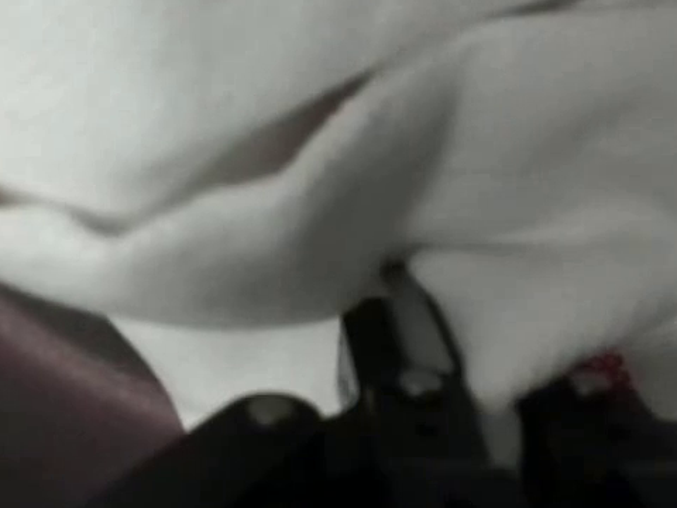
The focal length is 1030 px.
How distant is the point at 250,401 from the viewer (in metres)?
0.121

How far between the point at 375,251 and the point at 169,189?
0.032 metres

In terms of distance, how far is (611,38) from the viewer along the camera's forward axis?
5.57 inches

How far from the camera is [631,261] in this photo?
14.2cm

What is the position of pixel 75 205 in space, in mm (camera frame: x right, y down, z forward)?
(-39, -7, 150)

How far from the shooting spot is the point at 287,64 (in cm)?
14.1

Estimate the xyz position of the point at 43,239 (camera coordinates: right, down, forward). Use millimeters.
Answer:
(-44, -2, 152)

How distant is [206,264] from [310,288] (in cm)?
1.7

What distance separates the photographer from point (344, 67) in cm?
14.3

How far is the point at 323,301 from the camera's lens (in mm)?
159

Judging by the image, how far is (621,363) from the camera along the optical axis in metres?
0.147

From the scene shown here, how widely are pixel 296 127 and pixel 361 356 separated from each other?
3.4 cm

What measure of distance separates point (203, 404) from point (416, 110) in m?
0.069

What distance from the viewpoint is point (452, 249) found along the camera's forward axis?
15.3 centimetres

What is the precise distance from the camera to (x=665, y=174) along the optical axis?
0.146 metres

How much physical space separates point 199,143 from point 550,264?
0.167ft

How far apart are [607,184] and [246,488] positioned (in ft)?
0.228

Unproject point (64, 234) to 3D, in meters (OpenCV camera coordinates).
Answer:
(-0.041, -0.003, 0.151)
